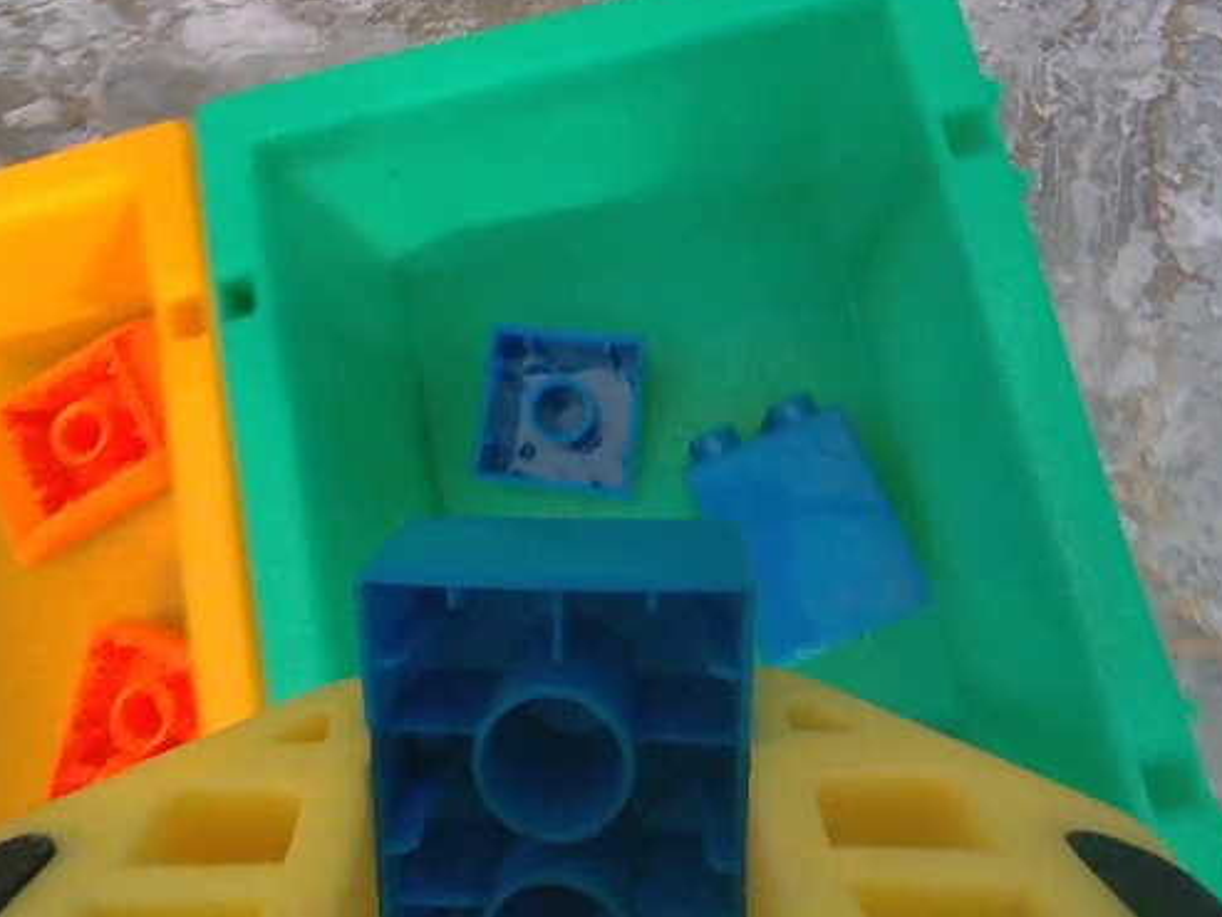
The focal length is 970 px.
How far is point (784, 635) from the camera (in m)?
0.171
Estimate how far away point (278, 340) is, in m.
0.149
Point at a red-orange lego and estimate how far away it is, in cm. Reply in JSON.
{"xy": [73, 449], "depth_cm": 21.4}
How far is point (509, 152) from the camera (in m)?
0.175
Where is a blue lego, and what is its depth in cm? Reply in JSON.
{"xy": [556, 665], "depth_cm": 7.1}
